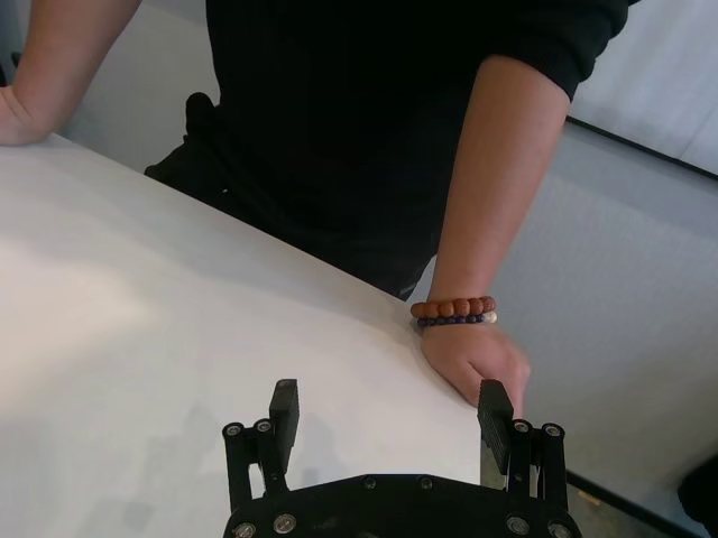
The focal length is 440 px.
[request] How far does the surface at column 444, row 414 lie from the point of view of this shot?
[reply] 322 millimetres
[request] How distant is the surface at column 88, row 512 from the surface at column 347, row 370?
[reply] 178 millimetres
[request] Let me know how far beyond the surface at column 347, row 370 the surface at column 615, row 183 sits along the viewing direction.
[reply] 774 millimetres
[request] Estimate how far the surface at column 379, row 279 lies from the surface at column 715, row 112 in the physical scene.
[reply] 930 millimetres
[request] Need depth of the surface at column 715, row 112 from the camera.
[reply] 984 millimetres
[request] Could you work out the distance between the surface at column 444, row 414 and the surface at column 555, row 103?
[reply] 255 millimetres
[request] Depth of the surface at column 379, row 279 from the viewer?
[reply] 614 millimetres
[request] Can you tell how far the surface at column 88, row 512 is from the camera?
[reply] 189 millimetres
